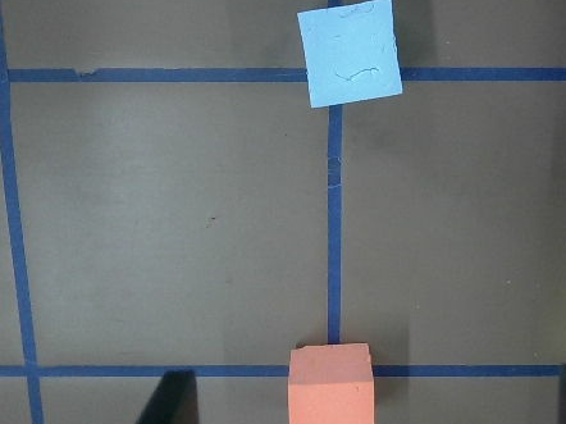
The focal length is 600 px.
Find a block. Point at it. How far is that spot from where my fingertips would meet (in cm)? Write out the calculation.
Where the fingertips would meet: pixel (374, 381), depth ≈ 16.0 cm
Block: pixel (329, 377), depth ≈ 42.6 cm
Forward = object depth - fingertip depth = 42.6 - 16.0 = 26.6 cm
Right of the fingertips ≈ -1.2 cm
Down from the fingertips ≈ 9.3 cm
Total distance = √(forward² + right² + down²) = √(26.6² + (-1.2)² + 9.3²) = 28.2 cm
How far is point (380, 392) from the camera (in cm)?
48.5
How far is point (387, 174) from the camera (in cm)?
44.9
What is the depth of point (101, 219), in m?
0.456
